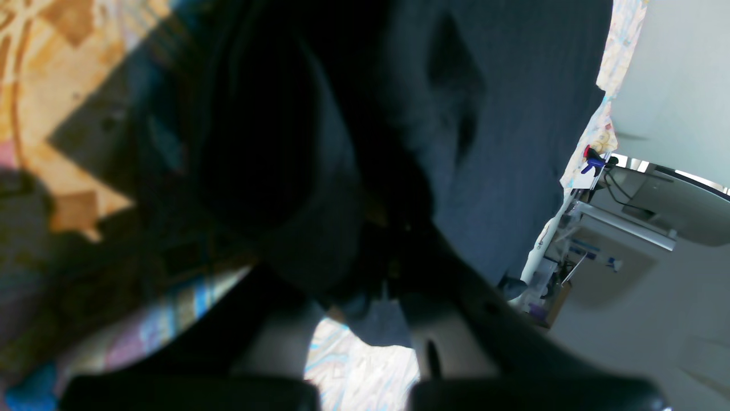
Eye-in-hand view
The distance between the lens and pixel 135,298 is 0.07m.
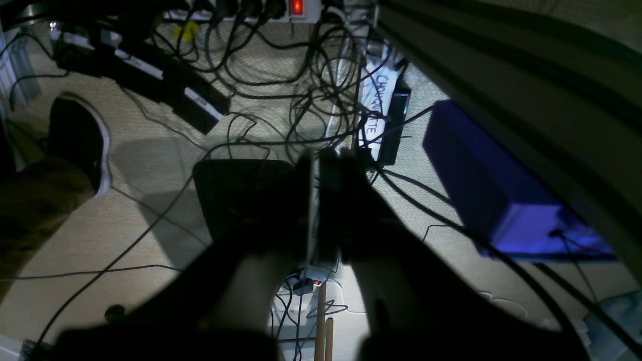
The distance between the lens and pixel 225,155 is 0.59m.
